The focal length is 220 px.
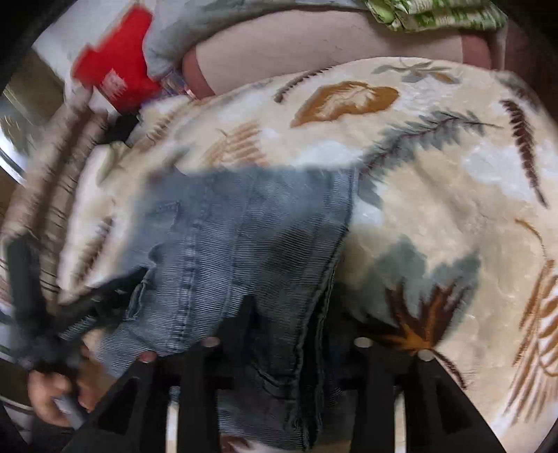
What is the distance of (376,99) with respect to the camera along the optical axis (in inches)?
7.76

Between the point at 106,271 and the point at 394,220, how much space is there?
1.170 ft

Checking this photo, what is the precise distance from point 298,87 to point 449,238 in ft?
0.996

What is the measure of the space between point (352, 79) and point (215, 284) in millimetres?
327

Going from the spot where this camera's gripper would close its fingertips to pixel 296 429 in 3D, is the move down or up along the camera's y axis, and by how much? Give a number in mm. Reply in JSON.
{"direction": "down", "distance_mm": 53}

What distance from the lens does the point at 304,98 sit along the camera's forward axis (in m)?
0.244

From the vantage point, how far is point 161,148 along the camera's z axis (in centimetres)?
34.6

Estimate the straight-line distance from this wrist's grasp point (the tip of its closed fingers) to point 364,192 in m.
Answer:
0.093

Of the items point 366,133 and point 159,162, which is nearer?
point 366,133

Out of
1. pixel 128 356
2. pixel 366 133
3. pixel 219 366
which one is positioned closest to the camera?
pixel 219 366

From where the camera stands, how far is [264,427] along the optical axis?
0.076 metres

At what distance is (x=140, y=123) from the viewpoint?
0.504 m

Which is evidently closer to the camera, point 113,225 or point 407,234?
point 407,234

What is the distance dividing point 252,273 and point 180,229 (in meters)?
0.067

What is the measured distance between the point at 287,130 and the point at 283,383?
236 millimetres

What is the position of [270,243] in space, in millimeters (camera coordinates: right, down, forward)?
(-6, -1, 114)

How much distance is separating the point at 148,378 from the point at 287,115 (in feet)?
0.927

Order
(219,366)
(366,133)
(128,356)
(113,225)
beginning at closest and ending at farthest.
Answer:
1. (219,366)
2. (128,356)
3. (366,133)
4. (113,225)

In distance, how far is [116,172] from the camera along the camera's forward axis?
34.1 cm

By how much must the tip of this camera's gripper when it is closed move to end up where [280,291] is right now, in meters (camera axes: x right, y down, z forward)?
(-0.002, -0.014, -0.026)

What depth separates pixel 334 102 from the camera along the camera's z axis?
0.216 meters

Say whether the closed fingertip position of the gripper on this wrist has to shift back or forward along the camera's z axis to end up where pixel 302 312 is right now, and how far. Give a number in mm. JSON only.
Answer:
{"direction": "back", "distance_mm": 33}

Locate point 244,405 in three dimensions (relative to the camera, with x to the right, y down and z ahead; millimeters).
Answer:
(-19, 80, 84)

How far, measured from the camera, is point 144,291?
126 millimetres

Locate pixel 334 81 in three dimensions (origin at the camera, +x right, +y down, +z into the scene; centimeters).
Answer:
(7.8, -24.7, 24.6)

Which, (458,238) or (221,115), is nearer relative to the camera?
(458,238)

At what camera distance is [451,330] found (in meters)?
0.089
